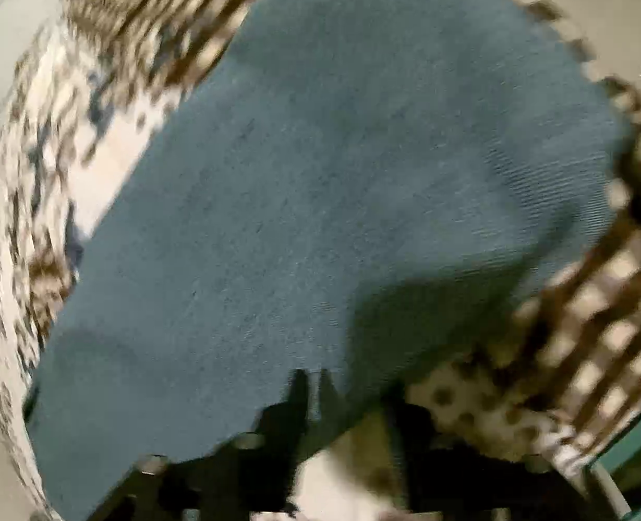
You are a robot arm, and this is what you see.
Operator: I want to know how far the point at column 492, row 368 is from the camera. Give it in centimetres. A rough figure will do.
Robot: 16 cm
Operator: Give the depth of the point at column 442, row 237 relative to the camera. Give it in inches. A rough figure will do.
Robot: 6 in
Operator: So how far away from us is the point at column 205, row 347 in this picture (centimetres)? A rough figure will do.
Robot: 20 cm
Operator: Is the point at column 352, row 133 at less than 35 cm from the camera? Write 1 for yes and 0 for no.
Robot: 1
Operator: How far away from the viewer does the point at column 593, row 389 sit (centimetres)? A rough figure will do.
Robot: 13 cm
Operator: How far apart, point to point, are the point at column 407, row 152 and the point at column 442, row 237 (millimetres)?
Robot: 47 mm
